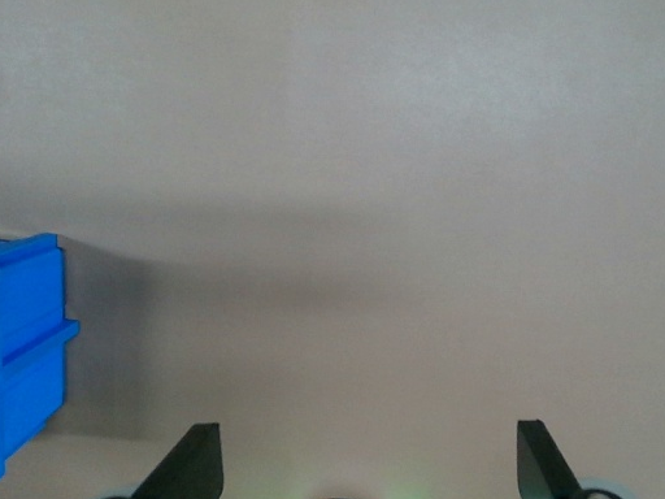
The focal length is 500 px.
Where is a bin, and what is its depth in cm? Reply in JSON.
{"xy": [24, 337], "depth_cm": 58.9}
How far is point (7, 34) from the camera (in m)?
0.593
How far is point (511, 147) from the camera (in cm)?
63.8
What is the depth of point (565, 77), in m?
0.621
